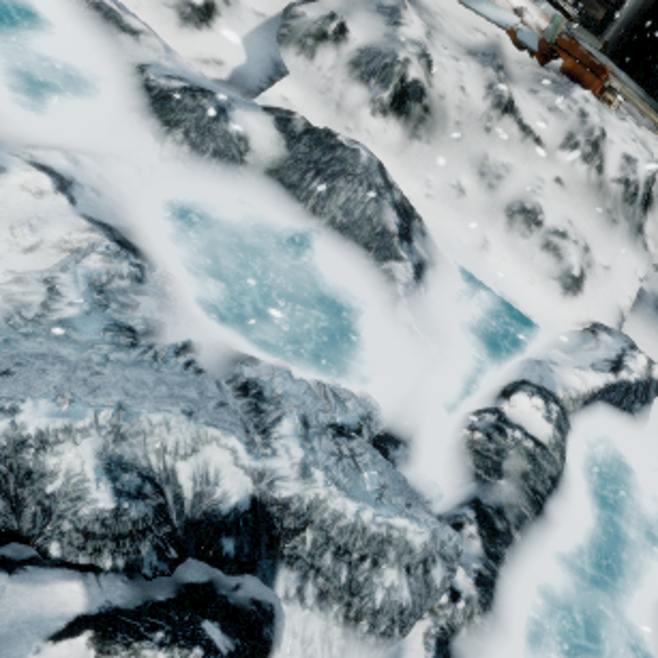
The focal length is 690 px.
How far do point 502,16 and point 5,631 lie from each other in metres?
9.78

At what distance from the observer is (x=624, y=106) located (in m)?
10.9

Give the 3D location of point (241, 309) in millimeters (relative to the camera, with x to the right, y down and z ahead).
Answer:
(-703, -109, 6396)

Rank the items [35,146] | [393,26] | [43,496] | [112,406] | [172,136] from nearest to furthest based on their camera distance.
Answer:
[43,496], [112,406], [35,146], [172,136], [393,26]

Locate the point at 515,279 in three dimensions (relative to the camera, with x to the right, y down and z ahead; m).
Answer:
(2.21, -0.56, 8.01)

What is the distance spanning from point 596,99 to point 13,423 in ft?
30.4

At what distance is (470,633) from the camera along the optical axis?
464 centimetres

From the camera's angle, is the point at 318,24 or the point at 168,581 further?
the point at 318,24

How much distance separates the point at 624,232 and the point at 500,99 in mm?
2344

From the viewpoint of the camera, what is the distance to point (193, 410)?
4657mm

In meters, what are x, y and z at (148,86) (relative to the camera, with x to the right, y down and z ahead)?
(-1.54, -2.13, 7.38)

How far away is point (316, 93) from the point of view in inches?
333

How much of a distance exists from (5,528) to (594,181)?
25.7 ft

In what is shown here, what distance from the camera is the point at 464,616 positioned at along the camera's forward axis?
4631mm

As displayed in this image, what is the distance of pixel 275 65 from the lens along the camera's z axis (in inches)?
334

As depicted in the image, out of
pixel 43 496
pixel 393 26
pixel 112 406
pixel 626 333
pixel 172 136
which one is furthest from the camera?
pixel 393 26

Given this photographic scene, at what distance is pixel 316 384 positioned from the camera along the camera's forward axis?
18.6ft

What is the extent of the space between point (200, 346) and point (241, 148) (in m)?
2.45

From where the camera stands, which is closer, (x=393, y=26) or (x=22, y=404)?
(x=22, y=404)

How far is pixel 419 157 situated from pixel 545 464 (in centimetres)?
410

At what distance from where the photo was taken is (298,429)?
15.9ft

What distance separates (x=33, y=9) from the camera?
7.88 metres
